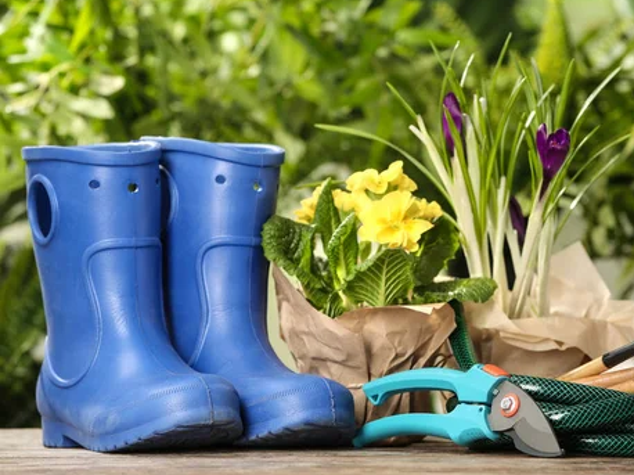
Q: Which is closer to where the photo was taken from, the coiled green garden hose or the spot at (490, 205)? Answer in a sentence.
A: Looking at the coiled green garden hose and the spot at (490, 205), what sits nearer the lens is the coiled green garden hose.
Q: How far off is the brown paper wrapping @ (364, 345) from the pruning shears @ (469, 414)? Answer in a sentence.
A: The distance of the pruning shears @ (469, 414) from the brown paper wrapping @ (364, 345) is about 0.14 m.
Q: What's the range from the camera to the brown paper wrapping @ (364, 345)? Answer in a sentence.
A: In camera coordinates, the brown paper wrapping @ (364, 345) has a depth of 1.52 m.
Q: Distance of the spot at (83, 263) from the lens? Answer in a sentence.
A: The spot at (83, 263) sits 1.53 m from the camera.
Q: From the camera, how far is the pruning shears? Answer in a sentence.
A: Measured from the camera, the pruning shears is 1.42 m away.
Q: Give me the range from the camera to the pair of blue rubber boots. Answer in a sentence.
A: In this image, the depth of the pair of blue rubber boots is roughly 1.60 m.
